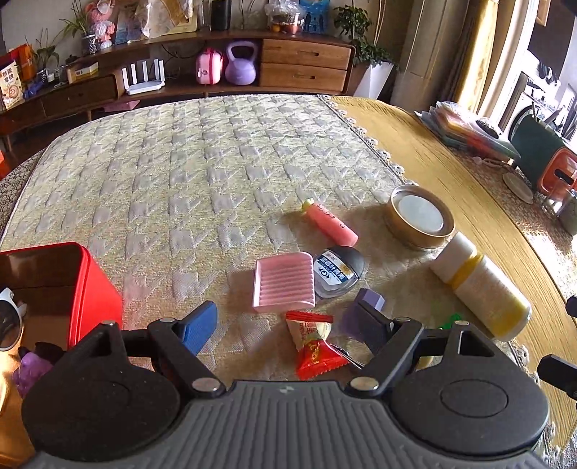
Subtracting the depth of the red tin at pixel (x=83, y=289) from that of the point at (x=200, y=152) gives 187 mm.
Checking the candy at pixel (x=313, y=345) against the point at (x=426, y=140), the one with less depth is the candy at pixel (x=313, y=345).
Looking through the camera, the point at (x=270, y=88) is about 1335 mm away.
